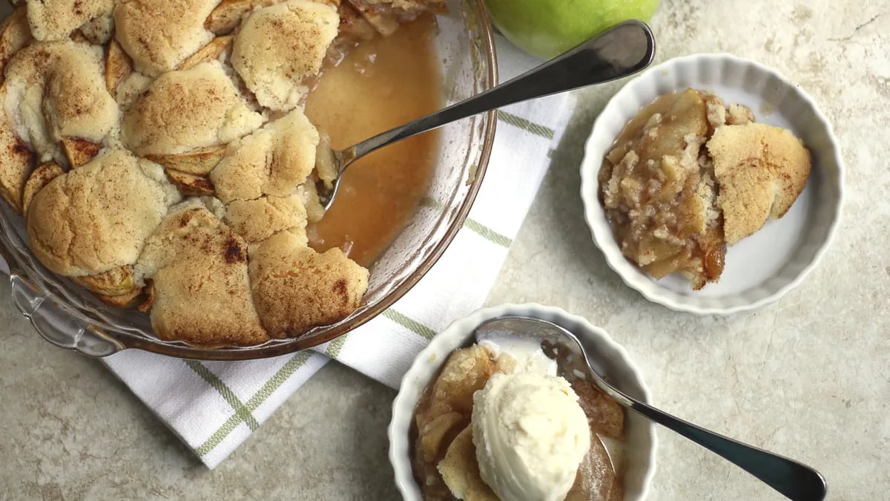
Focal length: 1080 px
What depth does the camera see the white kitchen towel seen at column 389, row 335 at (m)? 0.523 m
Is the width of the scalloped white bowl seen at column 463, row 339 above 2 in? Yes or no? Yes
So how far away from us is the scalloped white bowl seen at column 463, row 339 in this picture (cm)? 51.7 cm
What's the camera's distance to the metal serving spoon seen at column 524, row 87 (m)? 0.461 m
